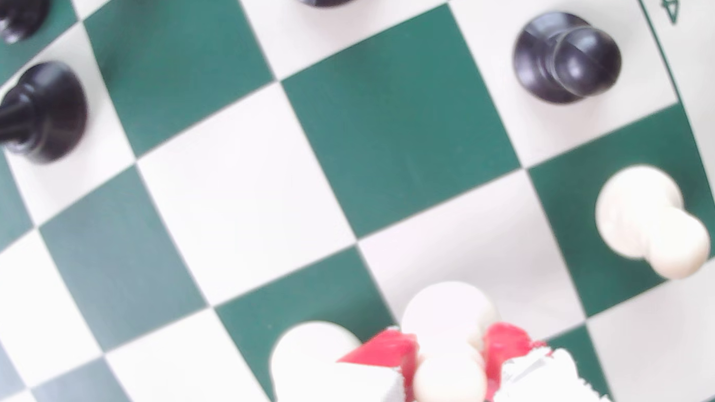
The camera's distance to pixel (221,202) comes out to 13.5 centimetres.
The camera sees pixel (497,75) at a depth of 12.2 centimetres.
Along the camera's viewing axis, pixel (384,65) is 12.4 centimetres out.
The photo places pixel (151,330) at a depth of 14.5 centimetres.
The camera is separated from pixel (107,55) by 13.0 centimetres.
The camera sees pixel (636,63) at a depth of 11.8 centimetres.
Judging by eye, pixel (37,149) is 12.7 centimetres from the camera.
